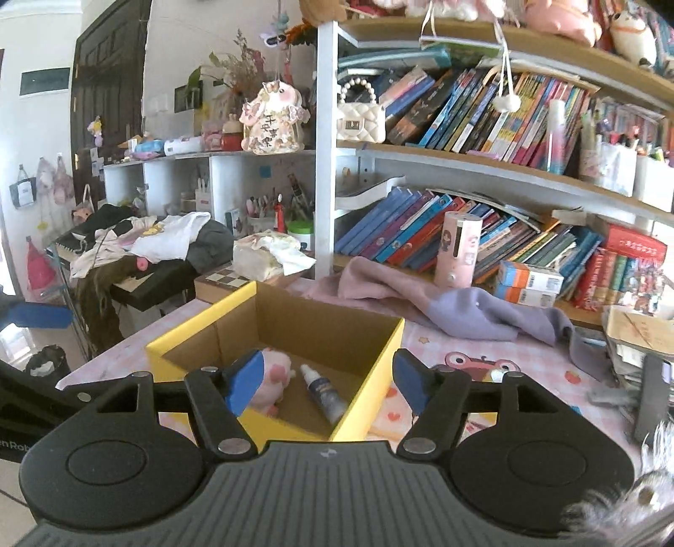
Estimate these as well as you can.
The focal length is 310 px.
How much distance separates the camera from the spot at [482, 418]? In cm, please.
35.3 centimetres
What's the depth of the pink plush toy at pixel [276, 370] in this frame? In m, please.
0.353 metres
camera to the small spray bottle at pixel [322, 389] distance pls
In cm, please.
38.2 centimetres
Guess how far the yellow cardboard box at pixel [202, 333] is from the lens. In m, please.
0.389 metres
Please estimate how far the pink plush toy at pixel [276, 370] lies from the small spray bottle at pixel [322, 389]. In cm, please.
6.9 centimetres
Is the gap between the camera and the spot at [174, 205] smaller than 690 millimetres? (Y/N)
N
